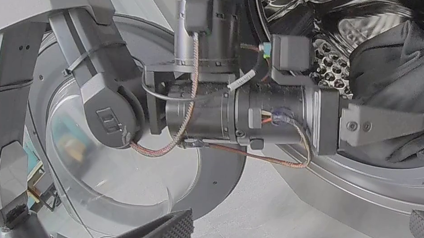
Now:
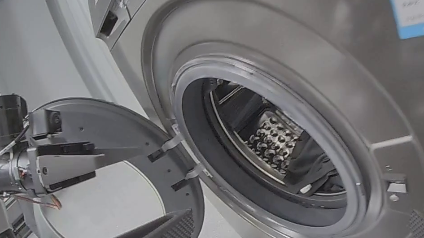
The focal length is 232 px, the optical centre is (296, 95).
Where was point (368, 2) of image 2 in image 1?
out of view
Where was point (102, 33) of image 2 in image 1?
out of view
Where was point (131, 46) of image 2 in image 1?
out of view
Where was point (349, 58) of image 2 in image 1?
out of view
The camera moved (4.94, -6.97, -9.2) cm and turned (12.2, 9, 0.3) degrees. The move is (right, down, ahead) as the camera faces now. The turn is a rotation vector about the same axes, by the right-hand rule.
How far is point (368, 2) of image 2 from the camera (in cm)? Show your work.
Match in image 1: out of view, so can't triangulate
Depth by eye ≈ 12.4 cm
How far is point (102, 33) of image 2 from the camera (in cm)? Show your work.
Match in image 1: out of view, so can't triangulate
Depth by eye ≈ 36.0 cm
